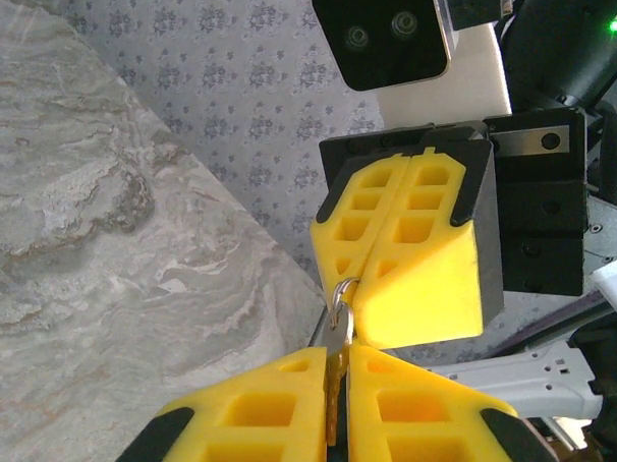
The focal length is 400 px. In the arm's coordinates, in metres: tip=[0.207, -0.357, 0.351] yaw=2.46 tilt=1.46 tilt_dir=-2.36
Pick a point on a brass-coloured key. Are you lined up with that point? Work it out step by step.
Brass-coloured key: pixel (334, 365)
Where the gripper would land, going straight down: below the picture
Error right in the picture: about -0.003 m
Error up in the picture: about -0.003 m
Picture right, in the arm's axes = (cos(yaw), sin(yaw)) = (cos(2.46), sin(2.46)) = (-0.777, 0.630)
Picture up, in the arm's axes = (-sin(yaw), cos(yaw)) = (-0.630, -0.777)
Move = error right * picture right + error up * picture up = -0.003 * (-0.777, 0.630) + (-0.003) * (-0.630, -0.777) = (0.004, 0.000) m
New position = tip + move = (0.207, -0.357) + (0.004, 0.000) = (0.211, -0.357) m
Distance to move = sqrt(0.004^2 + 0.000^2) = 0.004 m
Lined up (within 0.02 m)? 0.004 < 0.02, so yes
